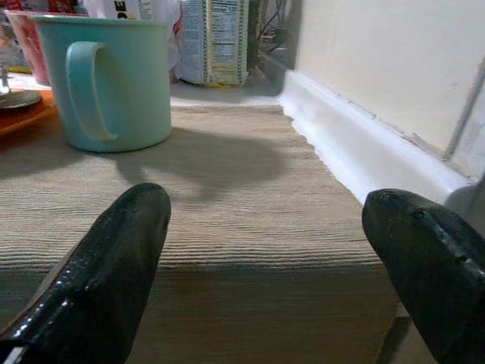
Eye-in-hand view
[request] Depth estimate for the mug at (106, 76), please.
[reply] The z-distance from the camera to the mug at (106, 76) is 172 millimeters.
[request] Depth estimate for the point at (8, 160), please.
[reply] The z-distance from the camera to the point at (8, 160) is 183 millimeters.
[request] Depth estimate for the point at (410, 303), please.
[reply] The z-distance from the camera to the point at (410, 303) is 78 millimeters.
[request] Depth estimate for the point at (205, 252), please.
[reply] The z-distance from the camera to the point at (205, 252) is 119 millimeters.
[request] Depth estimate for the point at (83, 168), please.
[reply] The z-distance from the camera to the point at (83, 168) is 178 millimeters.
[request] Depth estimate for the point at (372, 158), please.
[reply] The z-distance from the camera to the point at (372, 158) is 164 millimeters.
